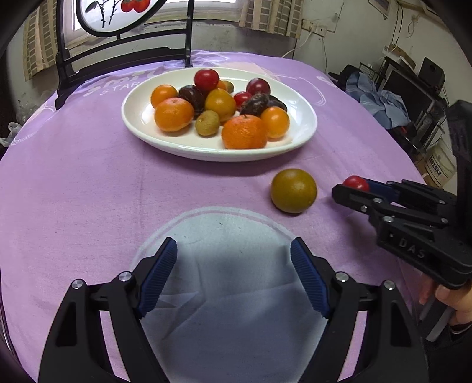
Prompt: Tell me if the olive-yellow round fruit at [293, 190] is nearer to the camera than 30 cm.
Response: Yes.

Prompt: In this picture, how far from the camera is the point at [94, 219] in cm? Just the number.
Response: 12.3

Prompt: Find the real distance, not the image one, between the point at [338, 205] and the olive-yellow round fruit at [293, 190]. Report lengths in cm. Just the number.
Response: 7.4

Prompt: How far does the point at [272, 288] lie from the point of view of this shot in cm? Just the number.
Response: 11.5

